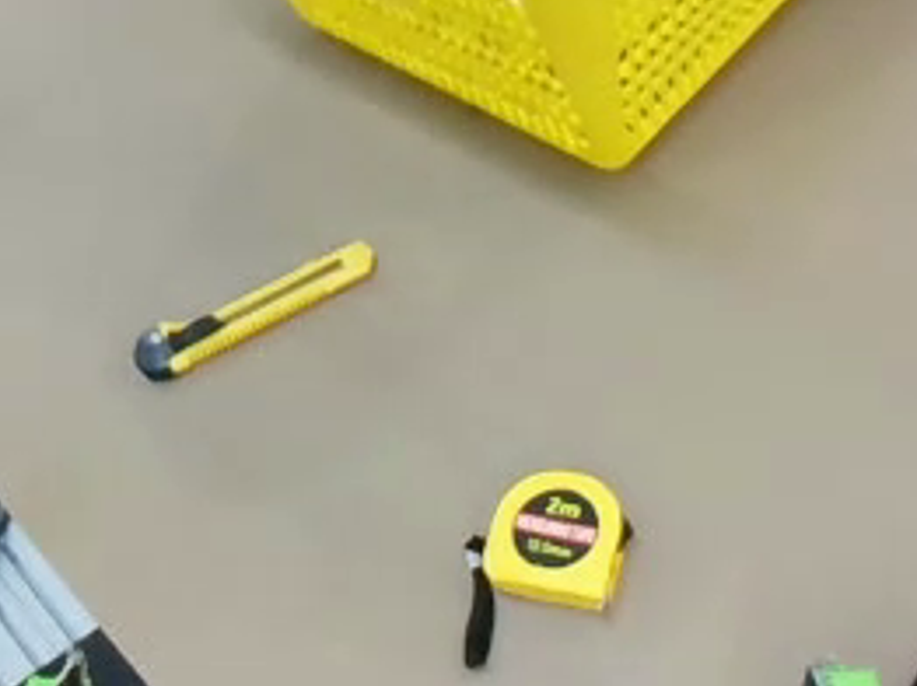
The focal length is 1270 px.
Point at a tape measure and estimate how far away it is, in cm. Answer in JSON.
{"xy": [554, 544], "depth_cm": 54.5}
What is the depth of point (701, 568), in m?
0.54
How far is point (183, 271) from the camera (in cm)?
73.8
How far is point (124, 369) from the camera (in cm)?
70.9
